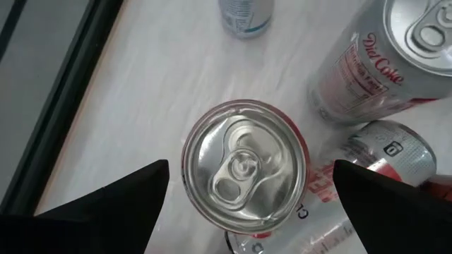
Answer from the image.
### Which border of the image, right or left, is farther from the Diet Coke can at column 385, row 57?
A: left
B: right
A

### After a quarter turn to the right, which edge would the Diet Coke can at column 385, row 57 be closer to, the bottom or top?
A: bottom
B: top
A

